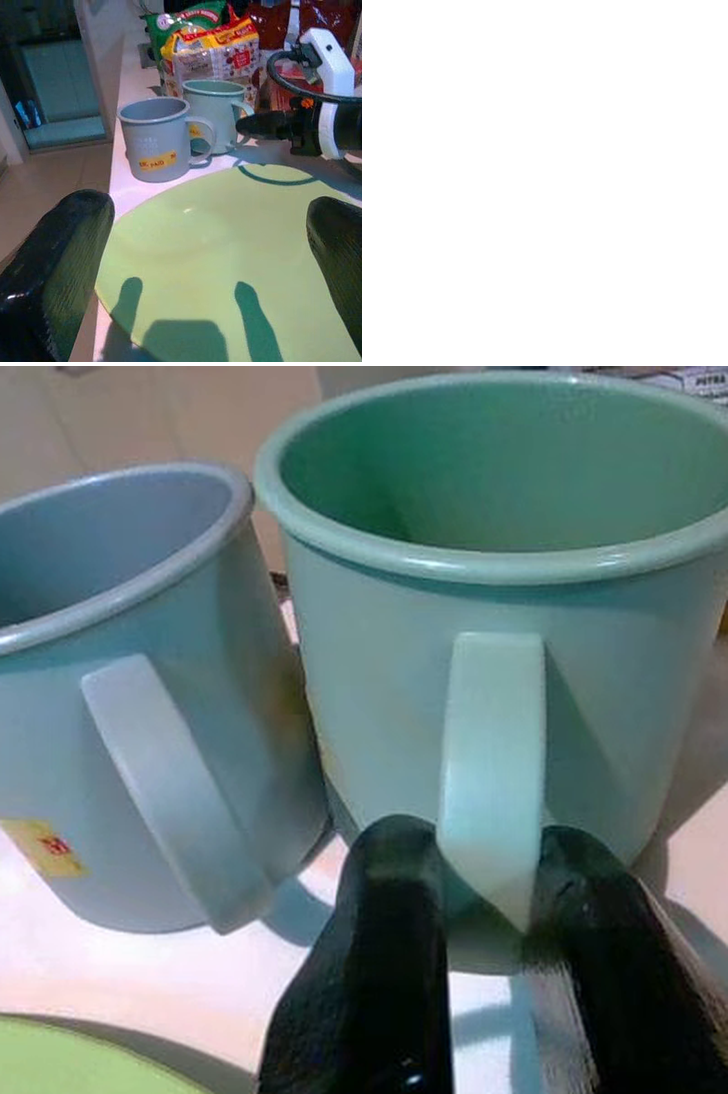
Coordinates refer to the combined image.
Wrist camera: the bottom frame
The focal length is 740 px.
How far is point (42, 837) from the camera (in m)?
0.141
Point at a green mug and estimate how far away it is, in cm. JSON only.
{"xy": [524, 604], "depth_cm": 10.3}
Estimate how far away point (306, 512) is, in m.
0.116
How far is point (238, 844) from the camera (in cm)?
11.4
